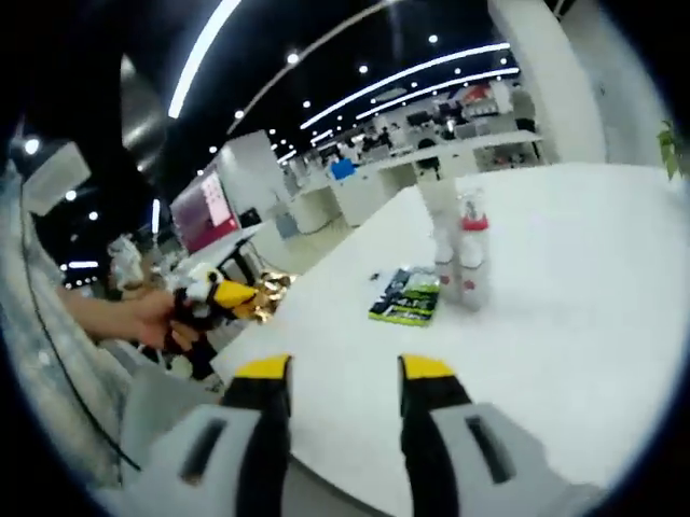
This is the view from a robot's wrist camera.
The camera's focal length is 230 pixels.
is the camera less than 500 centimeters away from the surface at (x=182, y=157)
yes
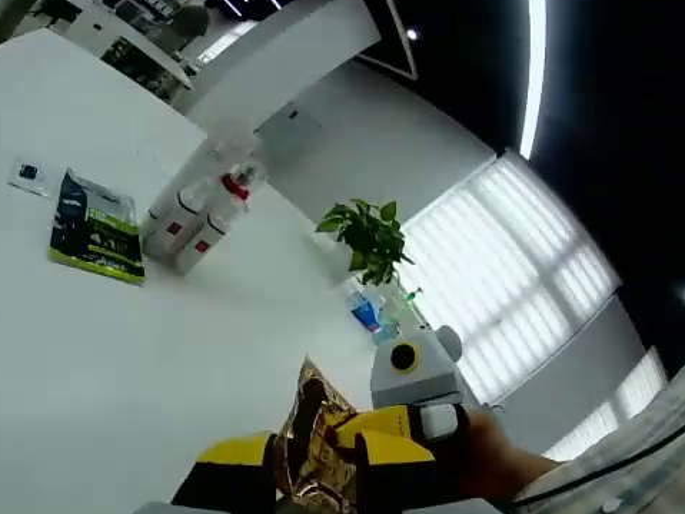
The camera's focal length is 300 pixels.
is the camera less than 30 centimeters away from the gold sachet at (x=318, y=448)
yes
